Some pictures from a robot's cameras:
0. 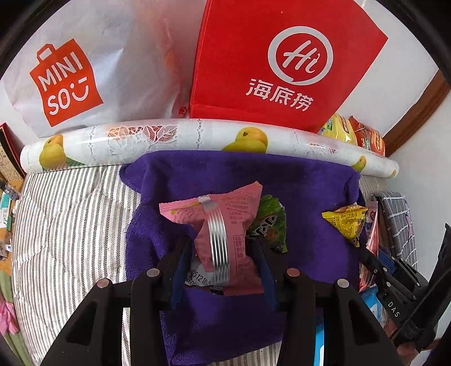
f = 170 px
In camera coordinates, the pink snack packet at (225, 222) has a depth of 9.5 cm.
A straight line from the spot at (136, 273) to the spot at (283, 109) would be 25.8 cm long.
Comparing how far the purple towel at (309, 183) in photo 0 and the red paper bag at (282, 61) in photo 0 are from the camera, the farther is the purple towel.
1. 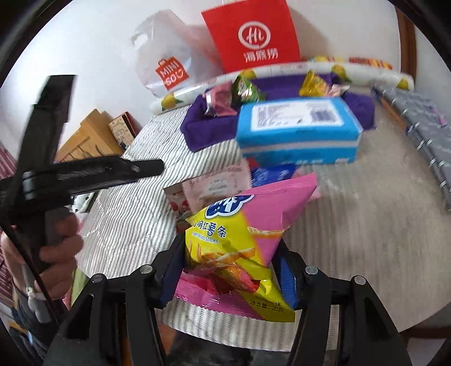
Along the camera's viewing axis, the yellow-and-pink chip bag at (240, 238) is 8.9 cm out.
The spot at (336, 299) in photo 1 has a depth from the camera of 5.9 cm.
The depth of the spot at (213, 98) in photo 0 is 19.5 cm.
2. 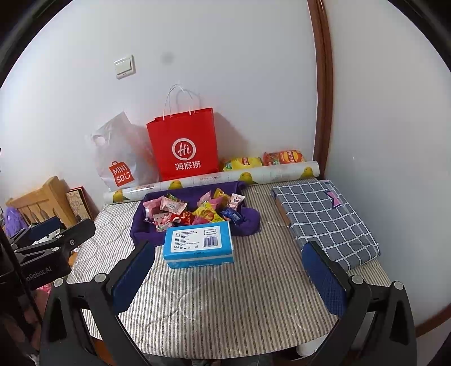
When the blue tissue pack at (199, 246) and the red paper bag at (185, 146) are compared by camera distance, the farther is the red paper bag.
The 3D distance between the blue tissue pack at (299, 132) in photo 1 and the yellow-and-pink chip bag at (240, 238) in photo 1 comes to 14.9 cm.
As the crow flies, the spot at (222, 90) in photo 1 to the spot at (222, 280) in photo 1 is 34.9 cm.
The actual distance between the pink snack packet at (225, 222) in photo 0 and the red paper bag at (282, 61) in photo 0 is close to 18.6 cm.
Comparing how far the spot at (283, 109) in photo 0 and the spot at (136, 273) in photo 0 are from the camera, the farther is the spot at (283, 109) in photo 0.
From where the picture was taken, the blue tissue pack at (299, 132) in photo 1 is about 17.9 cm away.
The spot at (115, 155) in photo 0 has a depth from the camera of 16.3 cm.
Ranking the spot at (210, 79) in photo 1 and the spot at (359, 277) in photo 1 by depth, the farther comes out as the spot at (210, 79) in photo 1.
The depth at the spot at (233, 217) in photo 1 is 9.2 cm.
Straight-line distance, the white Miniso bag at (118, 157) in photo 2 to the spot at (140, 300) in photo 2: 47.9 cm.
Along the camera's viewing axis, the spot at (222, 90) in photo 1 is 31.9 cm out.
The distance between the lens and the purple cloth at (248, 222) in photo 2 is 43.6 cm.
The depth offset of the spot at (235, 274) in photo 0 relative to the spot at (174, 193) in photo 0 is -9.5 cm.
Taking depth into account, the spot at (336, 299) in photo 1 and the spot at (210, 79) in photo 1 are 51.8 cm apart.
